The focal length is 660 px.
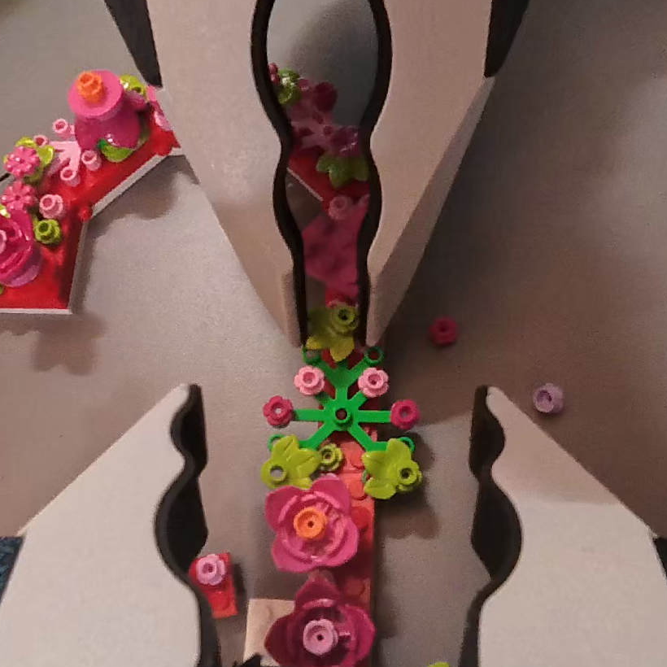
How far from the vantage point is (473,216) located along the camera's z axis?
0.20 m

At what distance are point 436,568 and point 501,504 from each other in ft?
0.23

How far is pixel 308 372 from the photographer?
0.544ft

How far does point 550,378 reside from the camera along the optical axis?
6.97 inches

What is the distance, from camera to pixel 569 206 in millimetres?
198

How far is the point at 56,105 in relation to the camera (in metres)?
0.24

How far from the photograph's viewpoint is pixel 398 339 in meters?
0.19

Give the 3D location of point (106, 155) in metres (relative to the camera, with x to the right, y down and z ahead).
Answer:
(-0.069, -0.051, 0.212)

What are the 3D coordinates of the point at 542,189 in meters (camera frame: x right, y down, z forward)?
(0.060, -0.040, 0.201)

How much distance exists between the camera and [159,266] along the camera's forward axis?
0.685 feet

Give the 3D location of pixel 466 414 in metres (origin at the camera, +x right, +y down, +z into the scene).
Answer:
(0.036, 0.023, 0.176)

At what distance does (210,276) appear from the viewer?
8.05 inches

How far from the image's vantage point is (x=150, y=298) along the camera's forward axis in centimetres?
20.5
